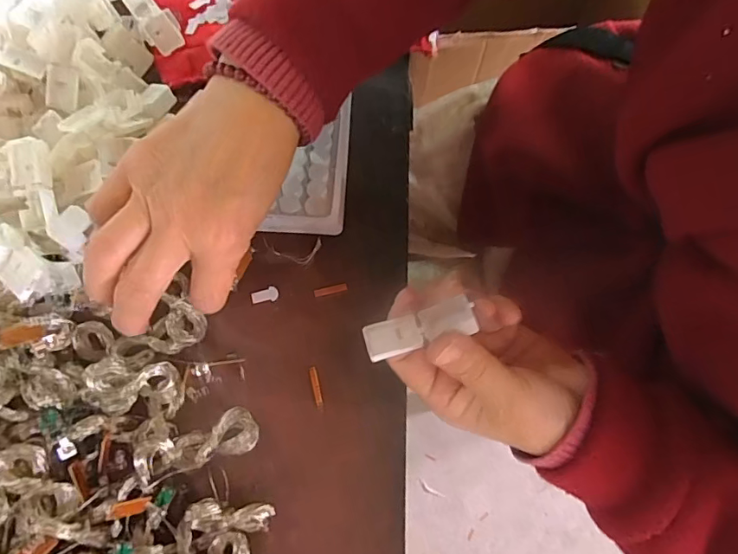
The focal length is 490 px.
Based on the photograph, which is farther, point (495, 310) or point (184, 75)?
point (184, 75)

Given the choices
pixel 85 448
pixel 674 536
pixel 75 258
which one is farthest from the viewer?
pixel 75 258

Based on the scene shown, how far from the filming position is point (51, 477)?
25.9cm

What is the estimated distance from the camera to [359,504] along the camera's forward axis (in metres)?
0.292

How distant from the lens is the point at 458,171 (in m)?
0.472

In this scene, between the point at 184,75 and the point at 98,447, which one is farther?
the point at 184,75

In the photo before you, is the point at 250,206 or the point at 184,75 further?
the point at 184,75

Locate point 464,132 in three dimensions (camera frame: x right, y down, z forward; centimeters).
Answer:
(9.1, -13.9, 46.9)

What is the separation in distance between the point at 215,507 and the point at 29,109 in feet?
0.964

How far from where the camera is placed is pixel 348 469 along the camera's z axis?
29.9 centimetres

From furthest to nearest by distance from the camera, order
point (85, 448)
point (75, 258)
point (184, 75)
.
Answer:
point (184, 75), point (75, 258), point (85, 448)

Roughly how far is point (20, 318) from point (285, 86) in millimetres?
203

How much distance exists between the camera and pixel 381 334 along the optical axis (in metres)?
0.248

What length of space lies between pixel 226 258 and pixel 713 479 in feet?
0.896

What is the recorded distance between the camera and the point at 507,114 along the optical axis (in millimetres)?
417

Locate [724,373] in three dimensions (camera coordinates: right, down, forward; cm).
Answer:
(18.2, 4.9, 25.1)

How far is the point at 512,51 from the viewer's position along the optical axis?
65.2cm

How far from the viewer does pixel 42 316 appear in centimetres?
28.7

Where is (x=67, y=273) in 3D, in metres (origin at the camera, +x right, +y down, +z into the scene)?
(-0.178, -0.002, 0.290)

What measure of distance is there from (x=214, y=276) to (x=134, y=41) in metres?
0.225

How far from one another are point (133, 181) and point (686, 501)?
32.0 centimetres

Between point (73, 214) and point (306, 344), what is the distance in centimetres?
16.4

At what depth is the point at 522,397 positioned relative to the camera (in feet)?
0.812
